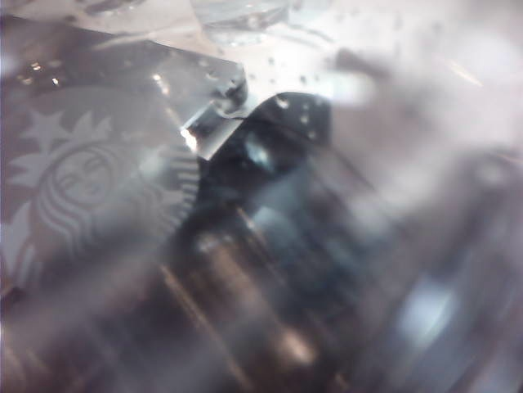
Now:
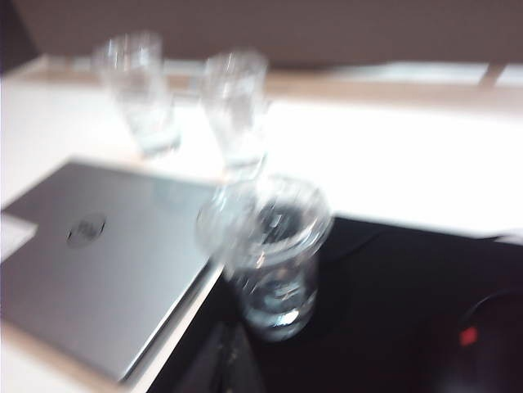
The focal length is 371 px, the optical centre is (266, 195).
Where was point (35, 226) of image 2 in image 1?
out of view
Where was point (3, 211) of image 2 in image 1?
out of view
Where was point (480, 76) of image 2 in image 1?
out of view
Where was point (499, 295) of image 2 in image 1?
out of view
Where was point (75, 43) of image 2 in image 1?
out of view
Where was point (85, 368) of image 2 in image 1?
out of view
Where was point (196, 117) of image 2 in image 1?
out of view
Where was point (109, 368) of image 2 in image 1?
out of view
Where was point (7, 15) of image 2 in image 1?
out of view
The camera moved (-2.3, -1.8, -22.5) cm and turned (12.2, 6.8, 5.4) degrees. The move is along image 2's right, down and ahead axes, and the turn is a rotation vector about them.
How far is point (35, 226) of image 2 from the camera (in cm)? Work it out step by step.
In image 1: out of view, so can't triangulate
Depth by eye ≈ 43.8 cm
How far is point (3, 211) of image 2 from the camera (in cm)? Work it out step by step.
In image 1: out of view, so can't triangulate
Depth by eye ≈ 47.3 cm
